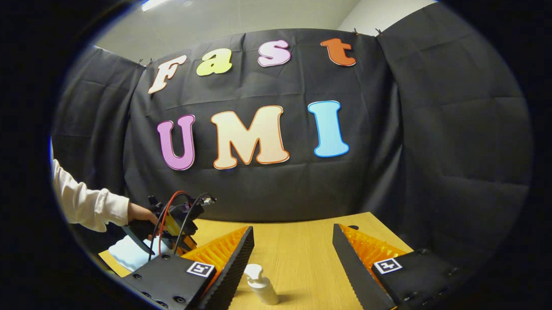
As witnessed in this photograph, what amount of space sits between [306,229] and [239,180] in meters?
0.41

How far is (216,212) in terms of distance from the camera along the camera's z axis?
0.80m

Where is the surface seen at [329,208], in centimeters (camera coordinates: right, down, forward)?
(26.2, 30.4, 72.2)

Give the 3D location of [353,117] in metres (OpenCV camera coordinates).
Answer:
(0.378, -0.213, 0.713)

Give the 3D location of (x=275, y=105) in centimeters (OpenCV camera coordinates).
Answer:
(-0.8, -28.1, 77.6)

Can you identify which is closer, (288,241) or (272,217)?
(288,241)

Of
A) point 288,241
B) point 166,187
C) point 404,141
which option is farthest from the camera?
point 166,187

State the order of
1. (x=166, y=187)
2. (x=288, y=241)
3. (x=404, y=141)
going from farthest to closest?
(x=166, y=187)
(x=404, y=141)
(x=288, y=241)

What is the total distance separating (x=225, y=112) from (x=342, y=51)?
2.703ft

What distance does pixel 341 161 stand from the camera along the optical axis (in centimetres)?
70.9

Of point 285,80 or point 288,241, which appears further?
point 285,80

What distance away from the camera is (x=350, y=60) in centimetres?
73.3

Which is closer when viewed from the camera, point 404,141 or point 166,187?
point 404,141

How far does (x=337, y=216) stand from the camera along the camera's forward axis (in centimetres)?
72.0

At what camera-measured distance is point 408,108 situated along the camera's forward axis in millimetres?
612

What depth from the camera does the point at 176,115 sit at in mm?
784

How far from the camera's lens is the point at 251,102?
0.79 meters

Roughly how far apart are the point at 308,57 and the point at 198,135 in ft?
2.60

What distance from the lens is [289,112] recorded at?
0.76 metres

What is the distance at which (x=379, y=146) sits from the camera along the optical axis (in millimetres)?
696

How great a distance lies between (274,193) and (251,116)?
444 mm

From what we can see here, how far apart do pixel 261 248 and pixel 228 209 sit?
325 mm

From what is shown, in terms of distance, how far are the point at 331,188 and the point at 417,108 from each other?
666 mm
